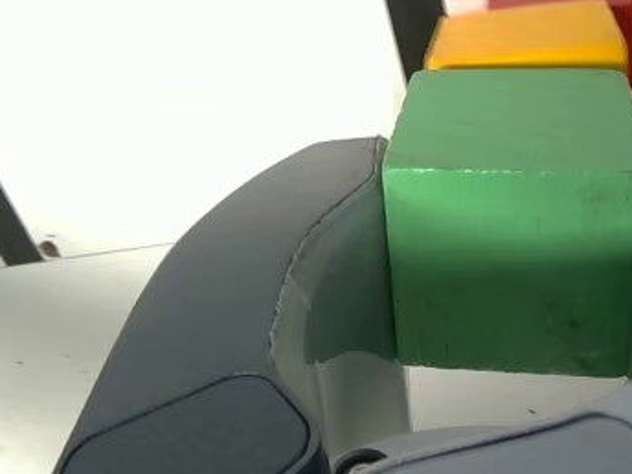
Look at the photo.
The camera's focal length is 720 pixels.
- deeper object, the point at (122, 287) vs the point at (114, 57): The point at (122, 287)
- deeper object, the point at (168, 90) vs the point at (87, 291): The point at (87, 291)
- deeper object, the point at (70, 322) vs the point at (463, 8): The point at (70, 322)
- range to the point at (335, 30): 9 inches
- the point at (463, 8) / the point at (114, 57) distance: 5 inches
